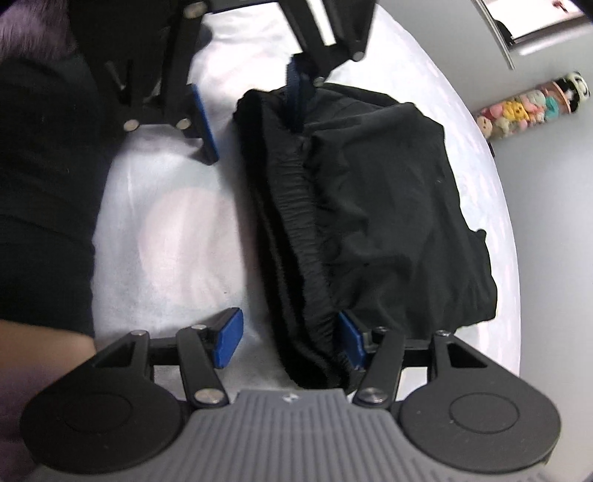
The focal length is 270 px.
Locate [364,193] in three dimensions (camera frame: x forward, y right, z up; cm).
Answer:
(21.0, 5.7, 4.4)

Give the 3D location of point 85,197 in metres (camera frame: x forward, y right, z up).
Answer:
(0.104, -0.099, 0.025)

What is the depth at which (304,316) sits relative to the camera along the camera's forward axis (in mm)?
130

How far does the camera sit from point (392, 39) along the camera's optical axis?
1.506ft

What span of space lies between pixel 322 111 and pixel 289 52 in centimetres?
8.9

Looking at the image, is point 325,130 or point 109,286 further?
point 325,130

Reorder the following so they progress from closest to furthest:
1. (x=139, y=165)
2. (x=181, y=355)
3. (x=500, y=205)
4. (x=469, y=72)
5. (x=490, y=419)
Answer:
(x=490, y=419), (x=181, y=355), (x=139, y=165), (x=500, y=205), (x=469, y=72)

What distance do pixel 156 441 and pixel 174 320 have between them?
9.4 cm

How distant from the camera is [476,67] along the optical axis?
1.311 m

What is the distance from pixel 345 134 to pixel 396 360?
16.4cm

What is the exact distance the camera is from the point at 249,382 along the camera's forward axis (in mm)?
142

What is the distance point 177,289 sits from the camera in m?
0.131

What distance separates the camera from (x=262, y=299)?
156 millimetres

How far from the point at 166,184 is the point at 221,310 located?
7.5cm

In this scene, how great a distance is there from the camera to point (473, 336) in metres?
0.363

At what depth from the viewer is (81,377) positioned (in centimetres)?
5.1

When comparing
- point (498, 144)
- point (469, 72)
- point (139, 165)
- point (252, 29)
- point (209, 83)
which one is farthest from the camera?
point (498, 144)

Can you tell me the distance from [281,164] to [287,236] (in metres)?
0.041

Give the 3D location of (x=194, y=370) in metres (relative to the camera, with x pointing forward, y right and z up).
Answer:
(0.067, -0.027, -0.033)

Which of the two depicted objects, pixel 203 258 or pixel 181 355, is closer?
pixel 181 355

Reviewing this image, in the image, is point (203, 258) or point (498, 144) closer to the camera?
point (203, 258)

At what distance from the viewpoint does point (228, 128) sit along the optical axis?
16.6cm

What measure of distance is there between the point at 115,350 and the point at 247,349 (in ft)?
0.281
